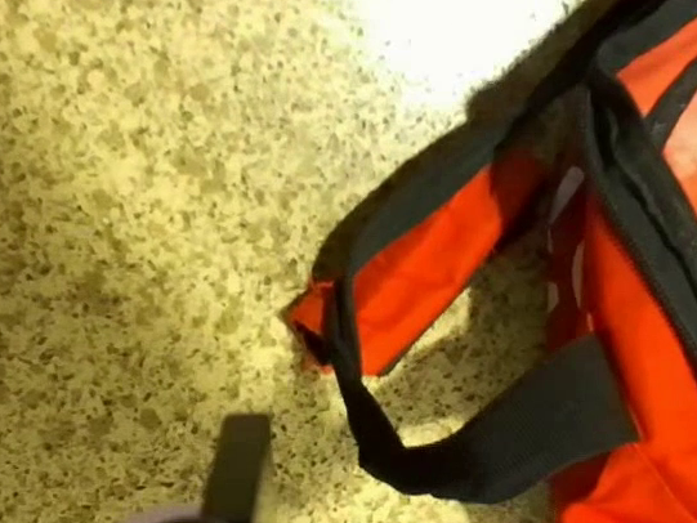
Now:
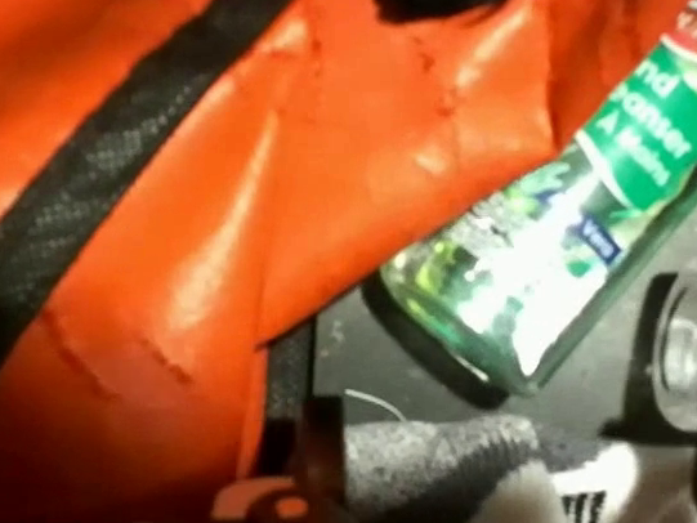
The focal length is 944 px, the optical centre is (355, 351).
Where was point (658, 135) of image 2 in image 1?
out of view
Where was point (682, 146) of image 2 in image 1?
out of view
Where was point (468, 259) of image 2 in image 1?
out of view
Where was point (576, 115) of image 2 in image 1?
out of view
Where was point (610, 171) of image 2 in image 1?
out of view
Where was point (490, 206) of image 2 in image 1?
out of view
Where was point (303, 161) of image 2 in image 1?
out of view
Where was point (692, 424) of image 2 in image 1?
out of view
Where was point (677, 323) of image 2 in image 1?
out of view
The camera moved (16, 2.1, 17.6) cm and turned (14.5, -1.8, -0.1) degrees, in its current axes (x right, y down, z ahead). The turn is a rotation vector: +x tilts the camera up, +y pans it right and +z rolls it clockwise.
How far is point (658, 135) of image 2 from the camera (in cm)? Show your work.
Match in image 1: out of view, so can't triangulate
Depth ≈ 16.9 cm
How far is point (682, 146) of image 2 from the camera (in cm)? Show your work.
Match in image 1: out of view, so can't triangulate
Depth ≈ 17.0 cm
